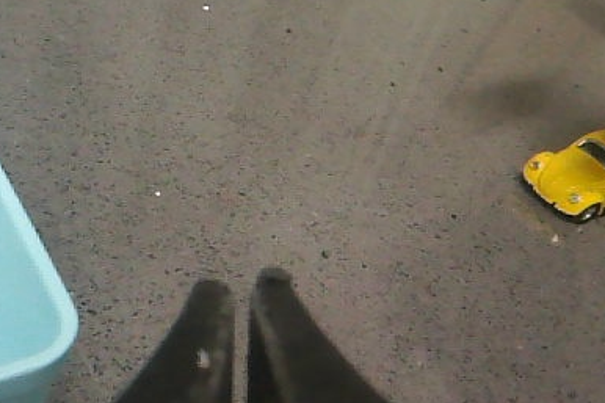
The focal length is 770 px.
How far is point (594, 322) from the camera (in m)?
0.411
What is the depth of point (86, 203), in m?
0.377
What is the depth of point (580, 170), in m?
0.460
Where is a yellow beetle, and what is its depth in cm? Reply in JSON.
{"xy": [590, 176], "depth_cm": 45.7}
